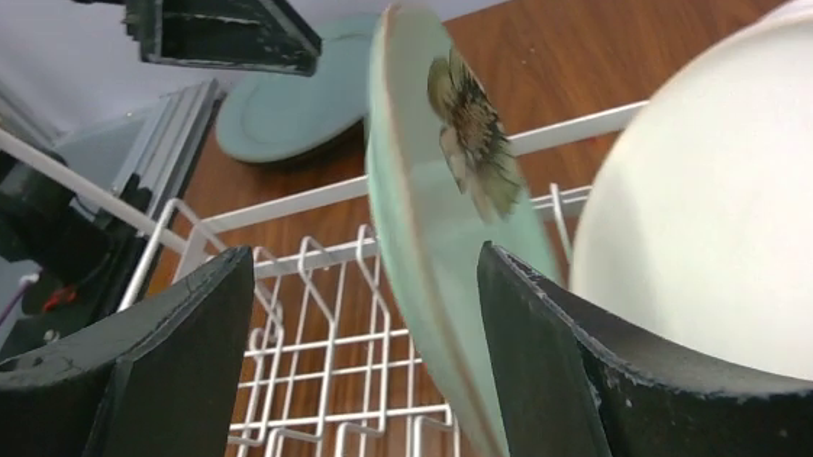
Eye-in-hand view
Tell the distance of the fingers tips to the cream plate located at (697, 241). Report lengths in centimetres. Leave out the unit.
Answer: 13.6
